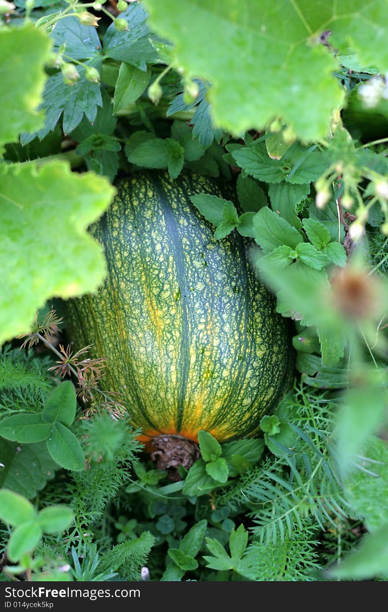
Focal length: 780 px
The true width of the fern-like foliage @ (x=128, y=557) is 32 mm.
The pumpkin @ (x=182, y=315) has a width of 162 mm.
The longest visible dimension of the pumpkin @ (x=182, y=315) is 232 mm.
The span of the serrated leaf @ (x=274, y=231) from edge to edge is 29 mm.
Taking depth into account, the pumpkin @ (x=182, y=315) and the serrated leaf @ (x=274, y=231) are 101 mm apart.
